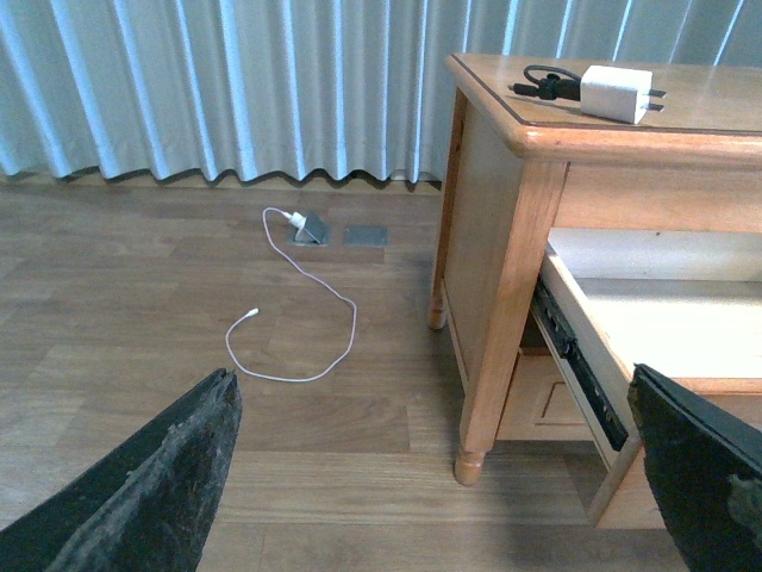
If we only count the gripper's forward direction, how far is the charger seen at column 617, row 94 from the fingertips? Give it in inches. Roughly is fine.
13 in
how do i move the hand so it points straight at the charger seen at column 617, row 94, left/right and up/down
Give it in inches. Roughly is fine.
Right 7 in, then up 1 in
